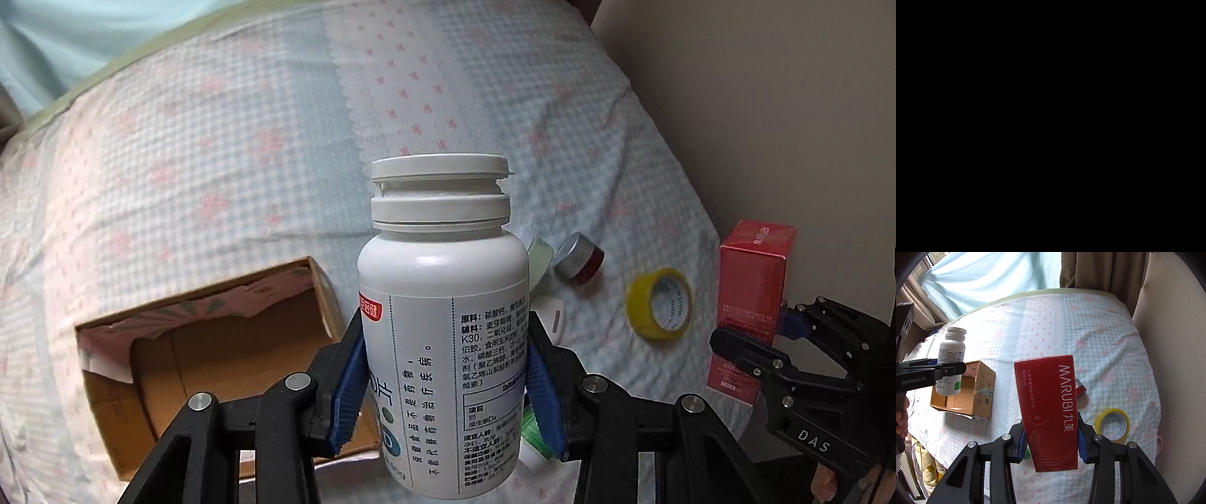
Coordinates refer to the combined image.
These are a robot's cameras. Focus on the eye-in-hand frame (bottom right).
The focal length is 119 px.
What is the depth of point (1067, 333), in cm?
41.1
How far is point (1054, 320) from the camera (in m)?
0.437
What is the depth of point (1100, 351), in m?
0.371
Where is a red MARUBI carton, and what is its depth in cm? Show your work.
Position in the image: (1049, 411)
Endpoints: (1022, 417), (1077, 411)
Size in pixels = √((1077 - 1022)² + (417 - 411)²) = 55 px
True size ≈ 4.1 cm
Distance from the camera = focal length × true size / size in pixels = 119 × 4.1 / 55 = 8.9 cm
